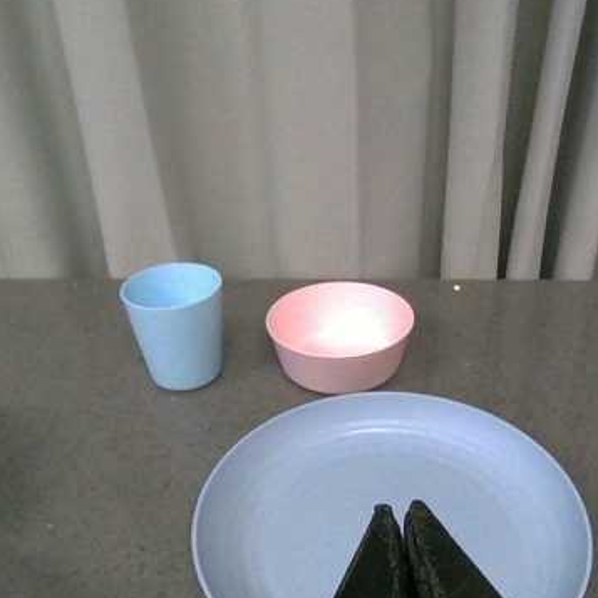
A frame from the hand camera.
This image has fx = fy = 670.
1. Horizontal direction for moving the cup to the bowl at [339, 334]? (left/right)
right
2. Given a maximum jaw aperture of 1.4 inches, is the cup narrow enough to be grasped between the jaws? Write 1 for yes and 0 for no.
0
